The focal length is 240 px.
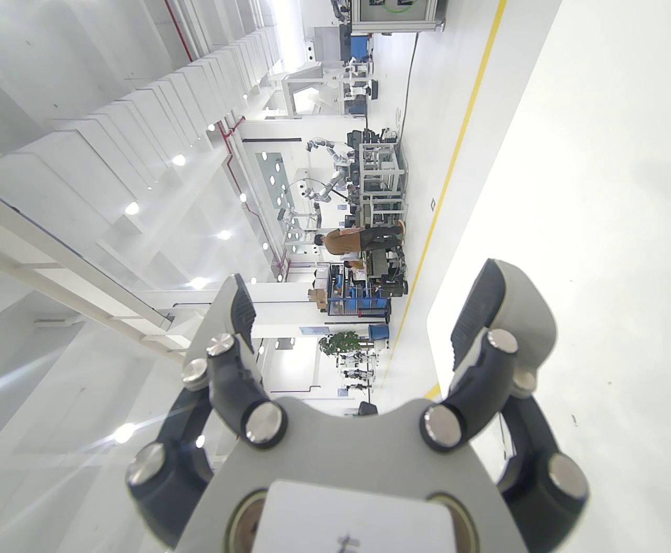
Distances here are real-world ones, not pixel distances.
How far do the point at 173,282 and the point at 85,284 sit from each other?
1.92 m

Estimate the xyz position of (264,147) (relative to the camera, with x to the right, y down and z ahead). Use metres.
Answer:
(-2.540, -3.104, 6.508)

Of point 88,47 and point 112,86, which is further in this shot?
point 112,86

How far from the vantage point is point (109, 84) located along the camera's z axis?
3375mm

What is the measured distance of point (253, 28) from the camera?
5635 mm

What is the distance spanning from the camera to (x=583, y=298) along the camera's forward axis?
265mm

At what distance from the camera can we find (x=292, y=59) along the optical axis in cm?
603.6

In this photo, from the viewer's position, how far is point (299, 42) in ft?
19.10

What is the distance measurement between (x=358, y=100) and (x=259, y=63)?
2.46 m

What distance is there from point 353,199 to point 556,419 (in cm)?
419.0

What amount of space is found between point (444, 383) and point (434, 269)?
215.0 cm

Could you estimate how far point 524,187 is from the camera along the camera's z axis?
357 mm

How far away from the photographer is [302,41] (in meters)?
5.78

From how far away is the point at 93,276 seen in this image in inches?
108.94

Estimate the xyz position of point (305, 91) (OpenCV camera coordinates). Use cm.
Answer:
(-135.5, -449.1, 626.1)

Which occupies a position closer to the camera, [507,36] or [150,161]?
[507,36]

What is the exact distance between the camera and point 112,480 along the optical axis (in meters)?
3.53

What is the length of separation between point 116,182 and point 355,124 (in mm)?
5172

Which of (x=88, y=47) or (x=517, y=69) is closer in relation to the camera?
(x=517, y=69)

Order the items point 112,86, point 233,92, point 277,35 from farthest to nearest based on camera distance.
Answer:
point 277,35, point 233,92, point 112,86

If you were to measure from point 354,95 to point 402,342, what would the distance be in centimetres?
610.2

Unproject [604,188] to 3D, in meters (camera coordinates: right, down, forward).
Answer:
(0.257, -0.073, 0.242)

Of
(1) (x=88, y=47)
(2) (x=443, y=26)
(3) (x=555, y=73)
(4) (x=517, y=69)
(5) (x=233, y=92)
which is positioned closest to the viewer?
(3) (x=555, y=73)
